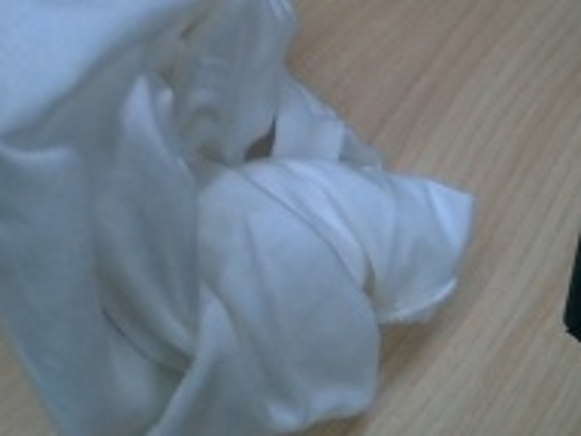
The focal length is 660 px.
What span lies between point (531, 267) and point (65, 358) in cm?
15.3

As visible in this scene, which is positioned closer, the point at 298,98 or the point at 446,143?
the point at 298,98

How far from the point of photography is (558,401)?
201 millimetres

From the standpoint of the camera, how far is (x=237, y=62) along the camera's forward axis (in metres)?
0.142

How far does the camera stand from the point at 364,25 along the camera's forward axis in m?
0.267

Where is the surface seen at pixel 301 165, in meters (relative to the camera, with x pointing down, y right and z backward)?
(-0.014, 0.002, -0.169)

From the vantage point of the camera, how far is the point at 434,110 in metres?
0.248

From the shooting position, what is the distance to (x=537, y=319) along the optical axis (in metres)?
0.212

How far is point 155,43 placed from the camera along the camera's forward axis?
0.393ft

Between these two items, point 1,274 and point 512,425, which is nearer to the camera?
point 1,274

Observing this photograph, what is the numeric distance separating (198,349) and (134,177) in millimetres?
43

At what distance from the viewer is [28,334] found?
12.0 cm

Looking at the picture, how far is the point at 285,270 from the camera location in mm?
148

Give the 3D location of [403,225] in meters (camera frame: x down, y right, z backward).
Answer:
(0.002, 0.028, -0.171)

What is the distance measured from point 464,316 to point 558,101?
0.095 meters

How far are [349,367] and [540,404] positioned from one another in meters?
0.066

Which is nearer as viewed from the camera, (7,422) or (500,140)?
(7,422)
